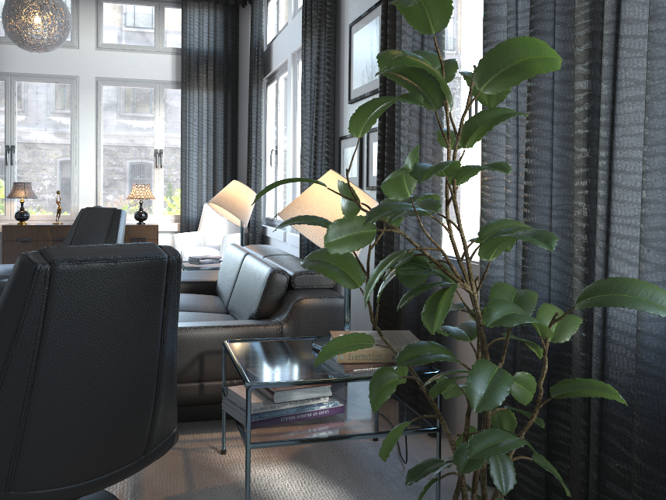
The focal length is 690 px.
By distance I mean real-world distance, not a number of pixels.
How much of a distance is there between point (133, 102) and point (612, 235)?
20.4 ft

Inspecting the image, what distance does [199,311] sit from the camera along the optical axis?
3.55 meters

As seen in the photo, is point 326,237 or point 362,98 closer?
point 326,237

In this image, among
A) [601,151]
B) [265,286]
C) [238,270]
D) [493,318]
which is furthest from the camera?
[238,270]

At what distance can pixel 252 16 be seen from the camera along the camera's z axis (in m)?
6.85

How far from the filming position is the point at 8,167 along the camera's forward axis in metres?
6.71

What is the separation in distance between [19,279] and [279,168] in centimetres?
497

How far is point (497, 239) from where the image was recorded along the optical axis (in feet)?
4.46

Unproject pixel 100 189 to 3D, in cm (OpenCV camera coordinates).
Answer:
(-236, -62, 696)

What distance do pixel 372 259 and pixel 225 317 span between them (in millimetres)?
852

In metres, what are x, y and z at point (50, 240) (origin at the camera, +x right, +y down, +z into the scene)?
(-2.64, -0.09, 6.42)

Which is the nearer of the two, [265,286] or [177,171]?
[265,286]

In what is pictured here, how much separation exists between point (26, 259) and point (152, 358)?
40cm

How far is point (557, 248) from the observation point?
1909 millimetres

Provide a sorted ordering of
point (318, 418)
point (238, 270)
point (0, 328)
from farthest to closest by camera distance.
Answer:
point (238, 270)
point (318, 418)
point (0, 328)

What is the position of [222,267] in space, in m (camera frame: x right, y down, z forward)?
(-0.66, 0.10, 4.14)

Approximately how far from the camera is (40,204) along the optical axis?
6.85m

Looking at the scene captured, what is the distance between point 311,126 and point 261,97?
2207 mm

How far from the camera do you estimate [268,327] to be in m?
2.67

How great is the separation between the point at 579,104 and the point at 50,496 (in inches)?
63.9

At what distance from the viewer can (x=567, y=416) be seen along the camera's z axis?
1915mm

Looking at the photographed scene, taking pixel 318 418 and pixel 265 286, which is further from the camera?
pixel 265 286

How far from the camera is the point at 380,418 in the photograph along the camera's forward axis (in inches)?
86.1
